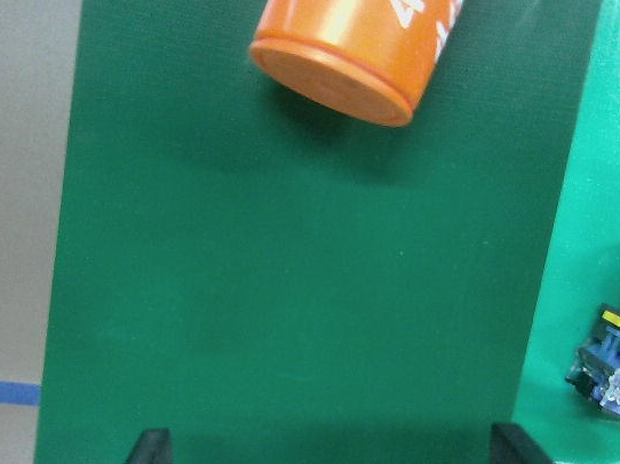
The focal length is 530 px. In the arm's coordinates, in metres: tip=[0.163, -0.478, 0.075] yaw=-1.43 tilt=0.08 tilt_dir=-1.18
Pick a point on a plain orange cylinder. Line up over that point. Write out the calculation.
Plain orange cylinder: pixel (356, 41)
Spot straight below the gripper: (323, 426)
Offset right in the image ≈ 0.005 m
Offset up in the image ≈ 0.108 m
Image right, in the arm's axes = (cos(yaw), sin(yaw)) = (cos(-1.43), sin(-1.43)) = (0.140, -0.990)
Image up, in the arm's axes = (-sin(yaw), cos(yaw)) = (0.990, 0.140)
Move = offset right * image right + offset up * image up = 0.005 * (0.140, -0.990) + 0.108 * (0.990, 0.140) = (0.108, 0.010) m
Goal = tip + move = (0.163, -0.478) + (0.108, 0.010) = (0.271, -0.468) m
Distance to move = sqrt(0.108^2 + 0.010^2) = 0.108 m
Lined up before the move (within 0.02 m)? 0.108 >= 0.02, so no
